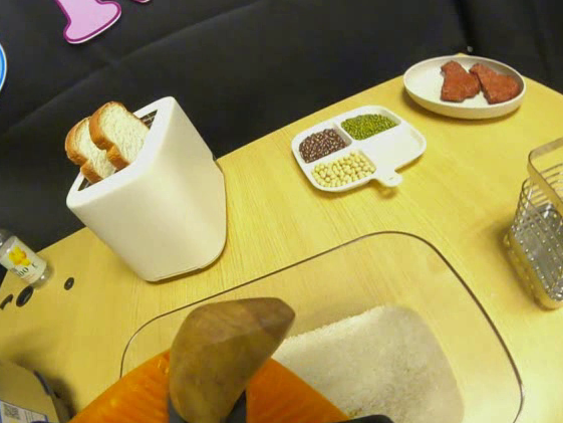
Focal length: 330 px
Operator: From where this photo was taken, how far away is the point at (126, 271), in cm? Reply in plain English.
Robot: About 42 cm.
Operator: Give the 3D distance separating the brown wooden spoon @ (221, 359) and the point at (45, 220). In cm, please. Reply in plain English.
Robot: Just about 67 cm.
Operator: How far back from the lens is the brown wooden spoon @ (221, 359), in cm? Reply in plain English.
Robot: About 9 cm.
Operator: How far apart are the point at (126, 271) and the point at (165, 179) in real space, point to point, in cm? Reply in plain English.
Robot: Around 22 cm, point to point.
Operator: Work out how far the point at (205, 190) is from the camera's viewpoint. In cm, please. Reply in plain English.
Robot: 37 cm or so.
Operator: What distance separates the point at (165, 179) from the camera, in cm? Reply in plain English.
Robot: 28 cm.
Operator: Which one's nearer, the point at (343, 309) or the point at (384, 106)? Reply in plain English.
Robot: The point at (343, 309), it seems.
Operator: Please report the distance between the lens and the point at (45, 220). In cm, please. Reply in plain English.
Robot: The camera is 55 cm from the point at (45, 220).
